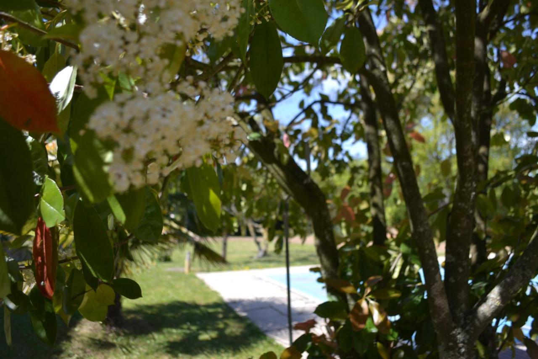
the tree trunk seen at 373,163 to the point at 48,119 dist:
2.69 metres
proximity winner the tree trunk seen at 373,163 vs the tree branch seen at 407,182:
the tree branch
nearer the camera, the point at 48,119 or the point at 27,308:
the point at 48,119
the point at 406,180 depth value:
3.74 metres
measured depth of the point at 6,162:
2.67 metres
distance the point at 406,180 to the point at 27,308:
2.15 metres
